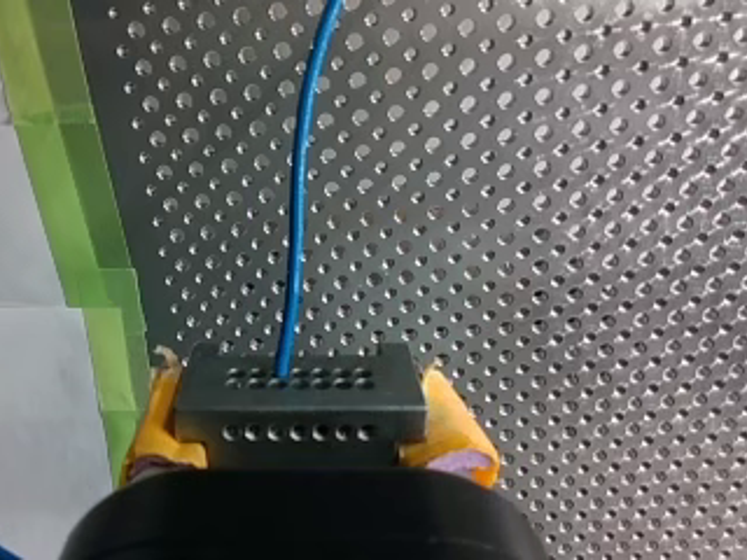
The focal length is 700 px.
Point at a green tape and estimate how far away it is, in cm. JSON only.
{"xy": [80, 234], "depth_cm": 44.7}
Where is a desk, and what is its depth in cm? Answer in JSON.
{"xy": [608, 234], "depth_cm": 41.6}
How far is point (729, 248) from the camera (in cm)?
41.3
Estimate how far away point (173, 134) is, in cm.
41.5
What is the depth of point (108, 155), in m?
0.424
